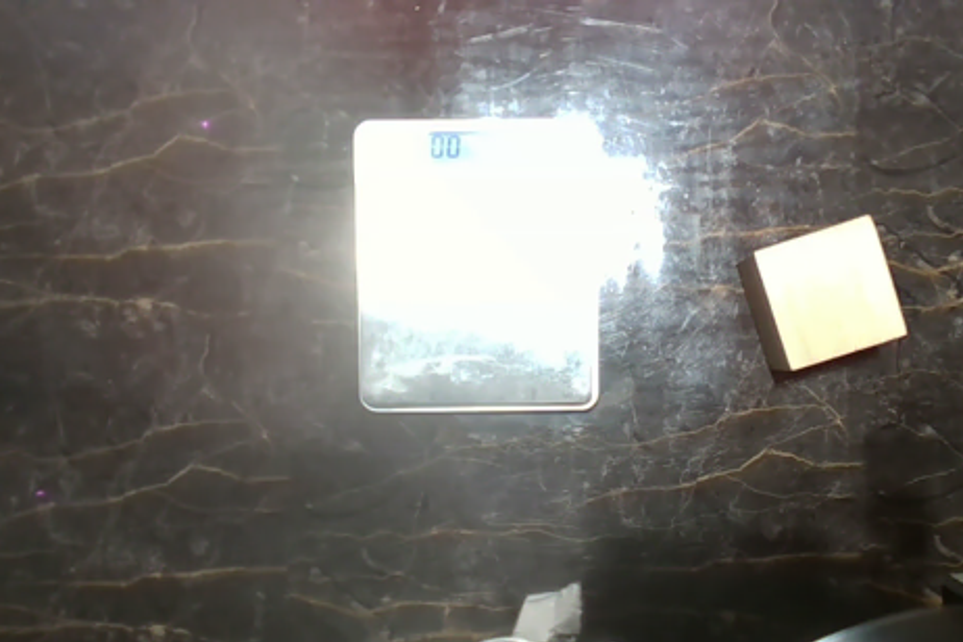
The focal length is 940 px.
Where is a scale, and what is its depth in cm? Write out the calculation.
Position in the image: (492, 238)
Edges: (492, 119), (492, 409)
Apparent size = 409 − 119 = 290 px
Physical size ≈ 12.7 cm
Depth = focal length × physical size / apparent size = 940 × 12.7 / 290 = 41.2 cm
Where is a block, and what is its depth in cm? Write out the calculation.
Position in the image: (818, 282)
Edges: (802, 236), (841, 355)
Apparent size = √((841 − 802)² + (355 − 236)²) = 125 px
Physical size ≈ 4.9 cm
Depth = focal length × physical size / apparent size = 940 × 4.9 / 125 = 36.8 cm
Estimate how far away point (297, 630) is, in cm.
42.7
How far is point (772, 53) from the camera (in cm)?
41.9
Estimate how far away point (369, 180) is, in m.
0.41
